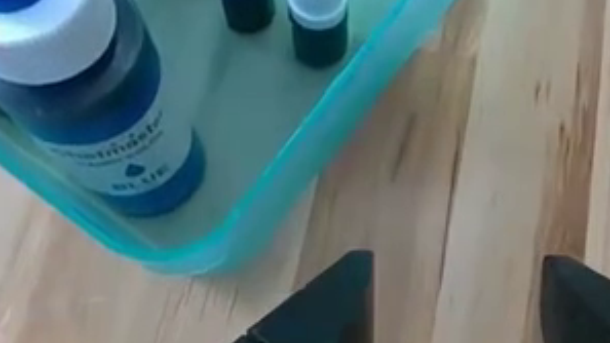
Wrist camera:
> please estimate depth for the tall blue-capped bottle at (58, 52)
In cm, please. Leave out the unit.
13.5
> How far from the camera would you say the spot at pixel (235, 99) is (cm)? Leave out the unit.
22.7
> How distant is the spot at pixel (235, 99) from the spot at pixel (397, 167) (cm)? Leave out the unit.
5.8
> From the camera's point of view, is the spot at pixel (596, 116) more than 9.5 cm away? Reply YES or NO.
YES
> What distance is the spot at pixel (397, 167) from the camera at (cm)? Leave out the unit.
21.6
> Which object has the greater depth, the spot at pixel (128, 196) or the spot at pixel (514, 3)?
spot at pixel (514, 3)
